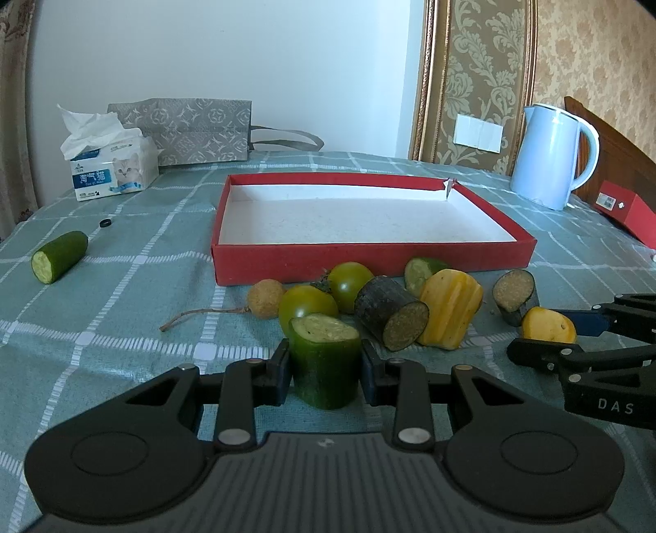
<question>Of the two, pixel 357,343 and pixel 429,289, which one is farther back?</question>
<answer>Pixel 429,289</answer>
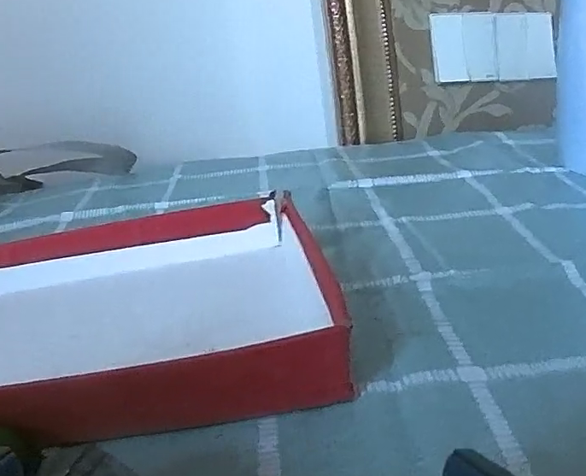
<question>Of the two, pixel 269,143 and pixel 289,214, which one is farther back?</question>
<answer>Pixel 269,143</answer>
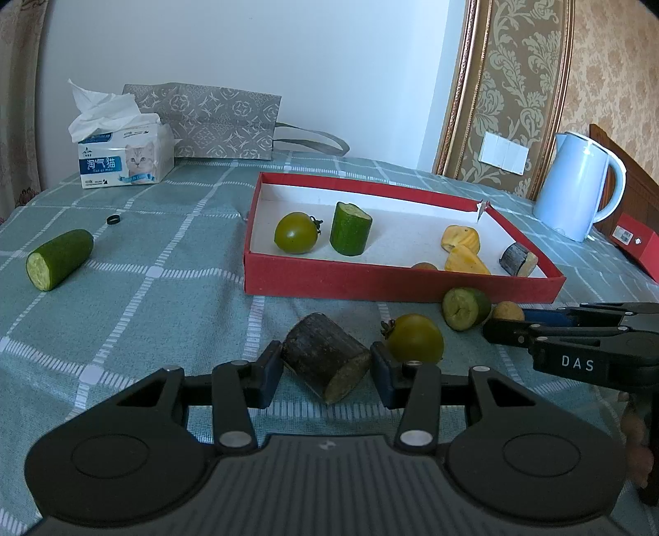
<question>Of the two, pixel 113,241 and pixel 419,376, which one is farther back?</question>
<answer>Pixel 113,241</answer>
